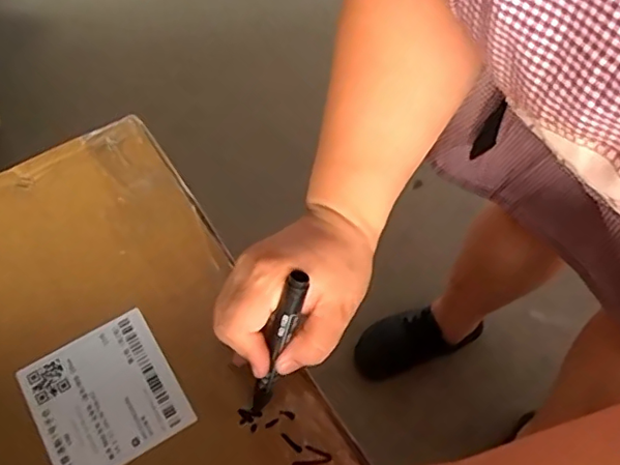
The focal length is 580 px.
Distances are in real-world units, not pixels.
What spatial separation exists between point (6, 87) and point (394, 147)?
1.295 m

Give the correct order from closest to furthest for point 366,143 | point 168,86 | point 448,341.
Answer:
point 366,143 < point 448,341 < point 168,86

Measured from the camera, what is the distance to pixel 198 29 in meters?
1.895

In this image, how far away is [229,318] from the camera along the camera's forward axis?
358 mm

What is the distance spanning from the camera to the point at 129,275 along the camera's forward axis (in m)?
0.456

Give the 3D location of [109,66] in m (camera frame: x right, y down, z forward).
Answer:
(-0.590, -0.487, 1.665)

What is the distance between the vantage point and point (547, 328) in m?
1.125

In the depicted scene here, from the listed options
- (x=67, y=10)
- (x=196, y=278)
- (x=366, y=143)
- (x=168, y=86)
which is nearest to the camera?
(x=366, y=143)

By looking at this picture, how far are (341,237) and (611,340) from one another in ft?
1.752

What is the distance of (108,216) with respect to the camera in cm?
47.8

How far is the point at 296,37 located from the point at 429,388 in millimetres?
1486

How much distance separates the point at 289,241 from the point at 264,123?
5.728 feet

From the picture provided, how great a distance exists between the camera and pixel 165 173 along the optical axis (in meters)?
0.501

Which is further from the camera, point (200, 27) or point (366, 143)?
point (200, 27)

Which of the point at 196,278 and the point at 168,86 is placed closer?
the point at 196,278

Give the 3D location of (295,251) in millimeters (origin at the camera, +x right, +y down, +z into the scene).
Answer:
(-10, 12, 371)

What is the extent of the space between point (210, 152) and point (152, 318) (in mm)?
1564

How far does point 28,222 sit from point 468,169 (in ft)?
1.515

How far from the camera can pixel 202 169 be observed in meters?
1.935

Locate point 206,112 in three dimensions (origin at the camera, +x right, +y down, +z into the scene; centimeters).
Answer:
(-35.1, -40.7, 194.7)

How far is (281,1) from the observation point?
2.062 metres

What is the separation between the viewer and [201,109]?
1.933 metres

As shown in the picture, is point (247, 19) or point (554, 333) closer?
point (554, 333)
